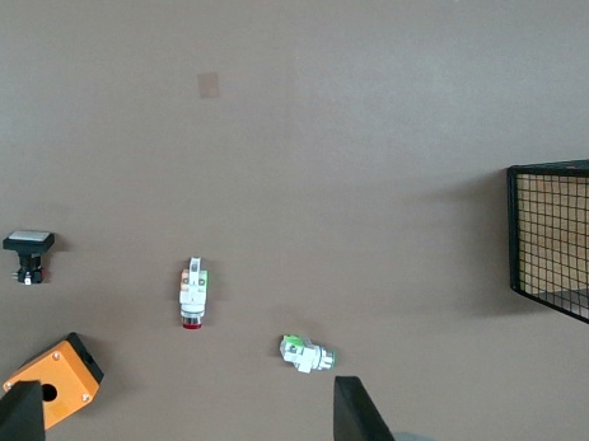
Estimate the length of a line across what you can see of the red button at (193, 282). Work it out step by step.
True size ~ 8.5 cm
Edge pixels: (190, 328), (196, 257)
Size in pixels = sqrt((196 - 190)**2 + (328 - 257)**2) = 71 px
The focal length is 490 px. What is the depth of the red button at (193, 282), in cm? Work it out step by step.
Depth = focal length * true size / size in pixels = 490 * 8.5 / 71 = 58.7 cm
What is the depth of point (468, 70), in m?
0.59
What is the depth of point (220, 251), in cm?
60.7
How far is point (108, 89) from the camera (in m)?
0.58
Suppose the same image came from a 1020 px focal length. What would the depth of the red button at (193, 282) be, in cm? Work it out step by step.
Depth = focal length * true size / size in pixels = 1020 * 8.5 / 71 = 122.1 cm
